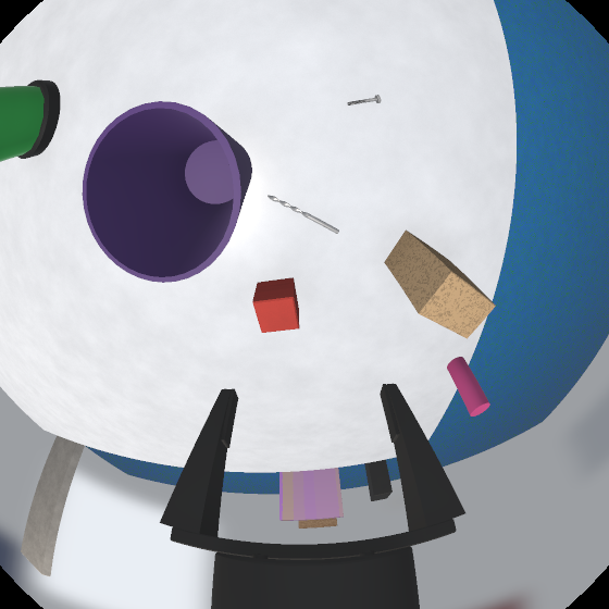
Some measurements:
The cylinder at (468, 386) has a depth from the camera of 27.6 centimeters.
From the lens, the bolt at (365, 100) is about 14.0 centimeters away.
Along the camera's viewing axis, the box at (437, 286) is 15.0 centimeters out.
In the real scene, point (59, 195) and the bolt at (365, 100) are separated by 31.5 centimeters, point to point.
The vector from the cylinder at (468, 386) to the cup at (164, 190) has a length of 39.7 centimeters.
